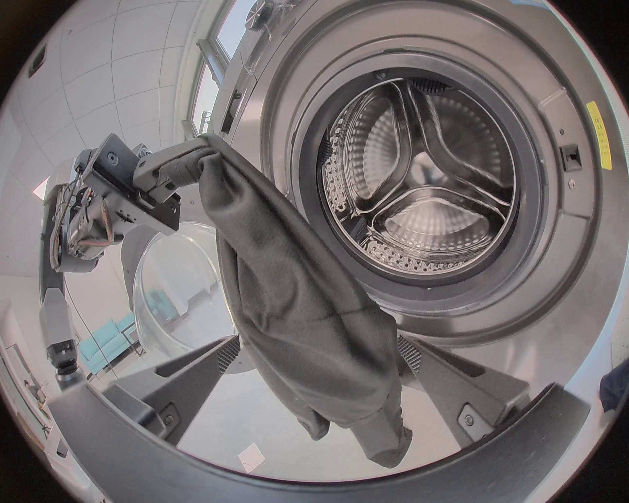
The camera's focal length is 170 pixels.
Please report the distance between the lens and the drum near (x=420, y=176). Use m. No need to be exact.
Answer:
Estimated at 0.36 m.
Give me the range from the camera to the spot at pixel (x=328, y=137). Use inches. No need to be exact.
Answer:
That's 9 in.
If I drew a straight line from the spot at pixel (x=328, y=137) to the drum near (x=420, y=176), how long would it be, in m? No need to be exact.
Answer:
I get 0.27 m.
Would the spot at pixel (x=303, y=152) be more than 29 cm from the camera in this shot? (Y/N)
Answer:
N.
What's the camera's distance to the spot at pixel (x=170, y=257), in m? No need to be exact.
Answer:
Approximately 0.27 m.
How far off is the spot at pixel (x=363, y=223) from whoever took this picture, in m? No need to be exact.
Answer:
Its depth is about 0.52 m.
